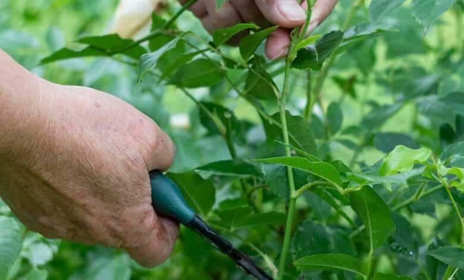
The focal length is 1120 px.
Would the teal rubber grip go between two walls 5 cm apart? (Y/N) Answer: Y.
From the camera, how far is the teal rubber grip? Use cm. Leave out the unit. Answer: 70.0
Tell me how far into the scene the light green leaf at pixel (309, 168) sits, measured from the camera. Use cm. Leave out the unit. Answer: 59.7
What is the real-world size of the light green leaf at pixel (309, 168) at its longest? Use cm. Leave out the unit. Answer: 4.6
